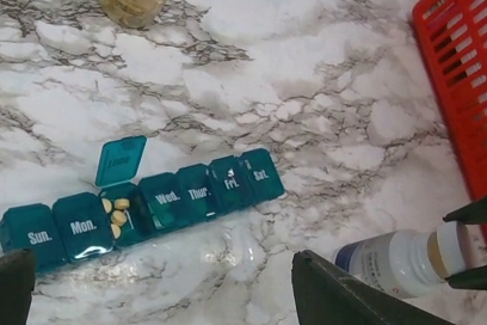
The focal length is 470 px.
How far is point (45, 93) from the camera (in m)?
0.32
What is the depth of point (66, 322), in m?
0.28
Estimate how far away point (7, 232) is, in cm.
25.4
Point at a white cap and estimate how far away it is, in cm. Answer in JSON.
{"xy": [454, 238], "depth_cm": 30.0}
